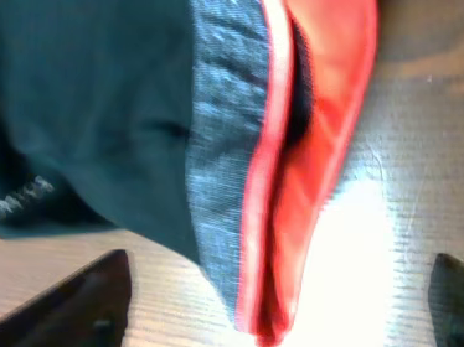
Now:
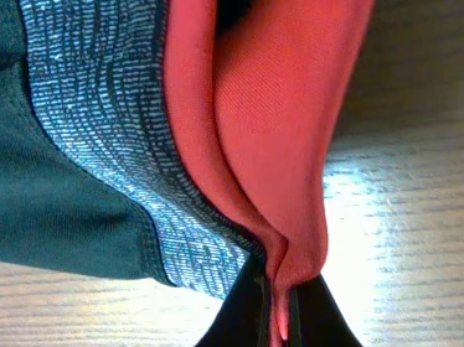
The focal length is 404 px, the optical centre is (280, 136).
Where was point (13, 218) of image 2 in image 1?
[153, 212]
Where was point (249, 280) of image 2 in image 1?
on the gripper
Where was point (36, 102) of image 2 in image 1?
[185, 154]
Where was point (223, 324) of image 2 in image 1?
on the gripper
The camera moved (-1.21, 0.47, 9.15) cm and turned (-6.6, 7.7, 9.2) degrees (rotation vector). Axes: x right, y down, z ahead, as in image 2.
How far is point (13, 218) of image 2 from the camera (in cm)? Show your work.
Same point in image 1: (153, 212)
Lens distortion: small
Corrected for the turn = (153, 212) rotated by (6.6, -7.7, -9.2) degrees = (104, 192)
Shift in x = 104 - 13 = 91 px
Pixels from centre = 104 - 280 = -176 px
Depth = (focal length * move right - pixels from centre * move ahead) / shift = (404 * (-1.21) - (-176) * 9.15) / 91 = (-488.84 - (-1610.4)) / 91 = 1121.56 / 91 = 12.3 cm
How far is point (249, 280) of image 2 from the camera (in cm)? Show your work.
Same point in image 1: it moves with the camera, so can't triangulate
Depth: about 8.1 cm
